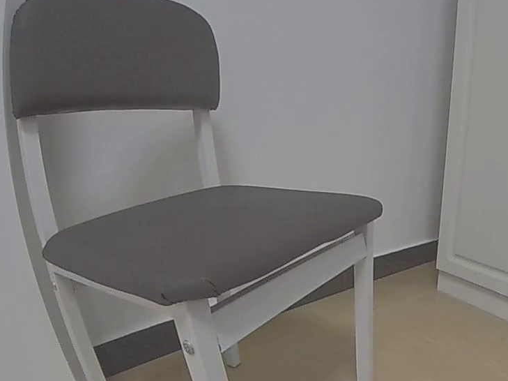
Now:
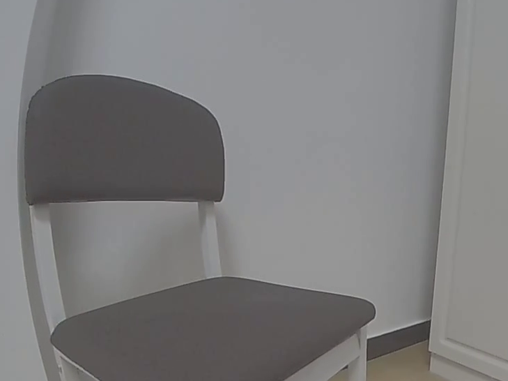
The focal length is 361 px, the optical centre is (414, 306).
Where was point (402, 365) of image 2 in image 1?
[409, 285]
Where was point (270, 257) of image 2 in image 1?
[270, 172]
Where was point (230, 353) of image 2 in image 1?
[228, 240]
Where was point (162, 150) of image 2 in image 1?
[153, 55]
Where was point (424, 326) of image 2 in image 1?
[431, 245]
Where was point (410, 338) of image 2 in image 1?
[417, 258]
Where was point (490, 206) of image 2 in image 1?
[501, 116]
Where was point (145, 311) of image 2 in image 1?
[140, 216]
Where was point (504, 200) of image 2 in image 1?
out of view
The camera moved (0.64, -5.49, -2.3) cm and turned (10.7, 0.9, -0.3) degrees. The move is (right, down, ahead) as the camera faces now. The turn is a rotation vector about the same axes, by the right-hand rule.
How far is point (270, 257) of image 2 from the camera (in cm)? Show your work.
In image 1: (270, 172)
Lens distortion: too large to triangulate
Depth ~ 96.7 cm
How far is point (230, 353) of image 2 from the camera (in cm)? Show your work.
In image 1: (228, 240)
Lens distortion: too large to triangulate
Depth ~ 36.1 cm
